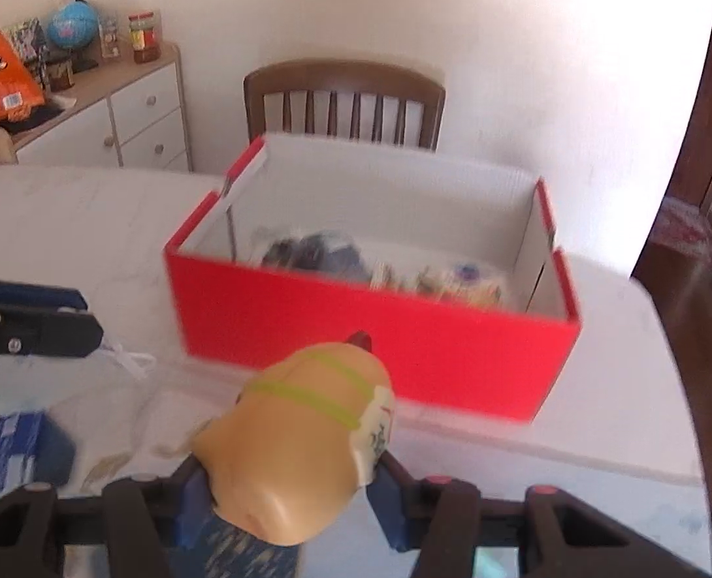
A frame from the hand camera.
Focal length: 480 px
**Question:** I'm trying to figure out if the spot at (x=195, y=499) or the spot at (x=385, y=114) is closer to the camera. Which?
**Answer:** The spot at (x=195, y=499).

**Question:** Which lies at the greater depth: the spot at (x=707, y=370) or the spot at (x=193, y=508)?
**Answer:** The spot at (x=707, y=370).

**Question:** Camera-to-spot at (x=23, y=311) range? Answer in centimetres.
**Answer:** ~14 centimeters.

